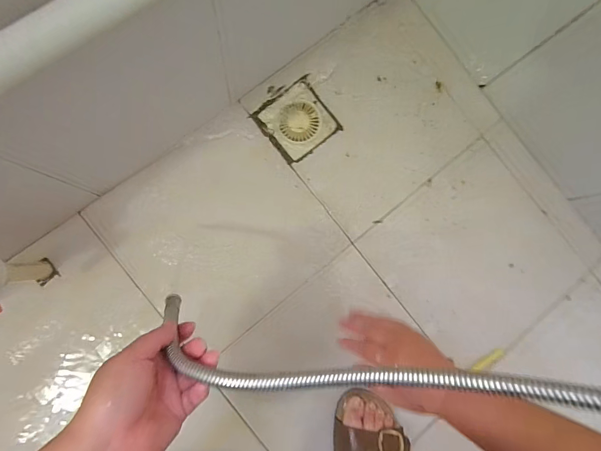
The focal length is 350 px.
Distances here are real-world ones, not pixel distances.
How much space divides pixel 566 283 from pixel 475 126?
1.025ft

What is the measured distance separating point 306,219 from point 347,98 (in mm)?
220

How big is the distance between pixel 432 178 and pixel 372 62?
0.224m

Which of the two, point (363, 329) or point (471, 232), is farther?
point (471, 232)

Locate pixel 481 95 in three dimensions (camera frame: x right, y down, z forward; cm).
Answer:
(32.2, -23.2, 63.1)

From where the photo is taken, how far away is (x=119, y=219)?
21.23 inches

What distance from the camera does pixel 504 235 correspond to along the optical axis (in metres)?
0.611

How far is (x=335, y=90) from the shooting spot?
0.601m

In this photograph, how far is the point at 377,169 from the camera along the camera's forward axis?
59.3 centimetres

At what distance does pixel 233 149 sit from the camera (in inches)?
22.57

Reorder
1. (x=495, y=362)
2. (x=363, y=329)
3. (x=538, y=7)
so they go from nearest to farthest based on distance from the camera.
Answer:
1. (x=363, y=329)
2. (x=538, y=7)
3. (x=495, y=362)

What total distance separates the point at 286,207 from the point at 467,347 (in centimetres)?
37.4

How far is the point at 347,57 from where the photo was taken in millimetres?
603

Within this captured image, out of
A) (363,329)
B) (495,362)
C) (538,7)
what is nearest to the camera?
(363,329)

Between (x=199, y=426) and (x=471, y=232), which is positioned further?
(x=471, y=232)

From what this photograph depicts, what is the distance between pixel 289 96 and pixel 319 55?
0.090 meters

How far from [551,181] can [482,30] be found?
0.282 metres

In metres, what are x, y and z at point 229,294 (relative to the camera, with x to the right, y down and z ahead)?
(-0.111, 0.107, 0.552)

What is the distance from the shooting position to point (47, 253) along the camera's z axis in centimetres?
52.5

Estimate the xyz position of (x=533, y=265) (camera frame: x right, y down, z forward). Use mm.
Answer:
(399, 69, 607)

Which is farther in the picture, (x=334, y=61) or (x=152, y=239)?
(x=334, y=61)

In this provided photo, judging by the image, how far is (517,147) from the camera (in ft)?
2.050

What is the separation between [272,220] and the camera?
576 millimetres
